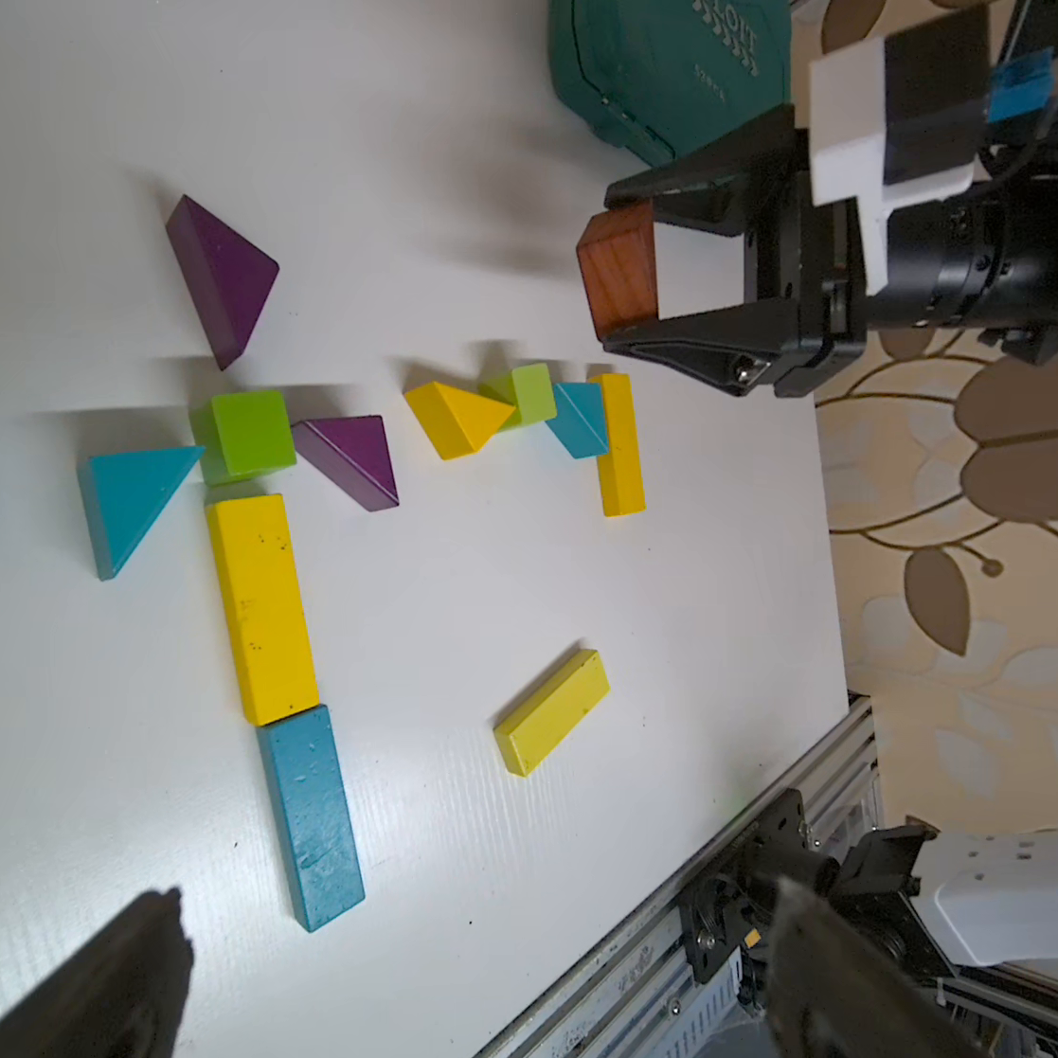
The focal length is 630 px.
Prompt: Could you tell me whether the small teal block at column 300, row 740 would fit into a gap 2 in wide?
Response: yes

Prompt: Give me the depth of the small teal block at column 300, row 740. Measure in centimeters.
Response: Somewhere near 27.9 cm.

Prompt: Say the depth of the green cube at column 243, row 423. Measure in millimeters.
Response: 252 mm from the camera.

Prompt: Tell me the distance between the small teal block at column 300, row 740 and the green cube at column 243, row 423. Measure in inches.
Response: ~5.1 in

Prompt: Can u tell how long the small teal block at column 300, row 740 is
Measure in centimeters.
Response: It's about 8.9 cm long.

